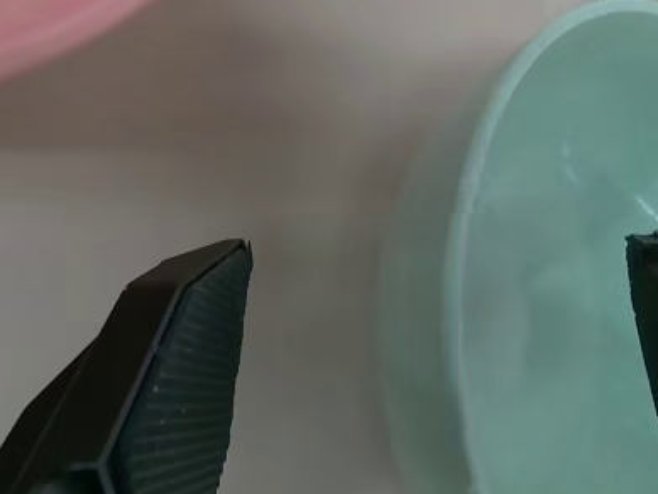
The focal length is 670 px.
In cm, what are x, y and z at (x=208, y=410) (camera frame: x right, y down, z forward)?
(-1.4, 2.0, 8.4)

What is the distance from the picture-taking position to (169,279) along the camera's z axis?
0.082 meters

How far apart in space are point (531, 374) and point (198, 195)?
0.314 feet

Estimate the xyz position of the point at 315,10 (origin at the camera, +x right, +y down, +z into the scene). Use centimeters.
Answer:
(-0.3, -5.7, 15.6)

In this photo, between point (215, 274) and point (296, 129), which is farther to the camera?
point (296, 129)

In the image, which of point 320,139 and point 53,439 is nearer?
point 53,439

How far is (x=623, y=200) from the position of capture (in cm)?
18.5

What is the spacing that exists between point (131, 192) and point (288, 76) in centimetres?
4.6

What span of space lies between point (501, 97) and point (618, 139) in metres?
0.069

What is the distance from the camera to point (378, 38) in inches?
6.54

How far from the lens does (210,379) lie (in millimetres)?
85

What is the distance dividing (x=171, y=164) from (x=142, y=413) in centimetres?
7.7

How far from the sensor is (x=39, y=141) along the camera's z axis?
0.389 ft

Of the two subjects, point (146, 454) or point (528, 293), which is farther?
point (528, 293)

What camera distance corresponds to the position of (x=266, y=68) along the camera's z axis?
0.148 meters

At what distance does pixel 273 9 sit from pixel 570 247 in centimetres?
10.1

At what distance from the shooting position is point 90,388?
6.7 cm

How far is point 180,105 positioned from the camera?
135 mm

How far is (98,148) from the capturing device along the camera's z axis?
125 millimetres

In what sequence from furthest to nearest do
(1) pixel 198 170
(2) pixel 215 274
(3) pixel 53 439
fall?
(1) pixel 198 170, (2) pixel 215 274, (3) pixel 53 439

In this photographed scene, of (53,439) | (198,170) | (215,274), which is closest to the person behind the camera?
(53,439)

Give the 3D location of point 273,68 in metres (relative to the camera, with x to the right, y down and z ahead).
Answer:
(-0.013, -0.040, 0.149)
